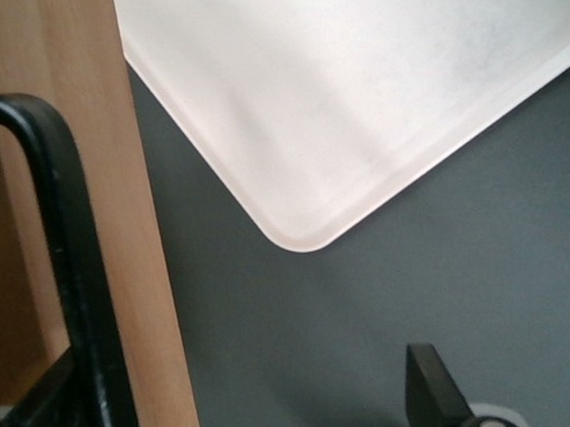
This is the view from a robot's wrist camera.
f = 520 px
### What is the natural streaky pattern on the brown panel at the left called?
Grain

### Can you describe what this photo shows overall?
A pale, tray-like object with a rounded corner and a raised rim lies over a dark grey surface. On the left is a light wooden panel with a curved black handle in front of it. A dark part, probably from the gripper, pokes in at the bottom right.

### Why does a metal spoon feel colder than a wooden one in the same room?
Metal conducts heat away from your hand faster than wood does.

### Between the black handle near (65, 242) and the spot at pixel (470, 372), which is further from where the shot was taken? Reply in plain English.
Between the spot at pixel (470, 372) and the black handle near (65, 242), the one lying at greater depth is the spot at pixel (470, 372).

### The spot at pixel (88, 358) is how far from the camera? Reply in plain English.
Relative to the camera, the spot at pixel (88, 358) sits at a depth of 12.3 centimeters.

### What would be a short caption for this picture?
Pale tray corner beside wooden furniture

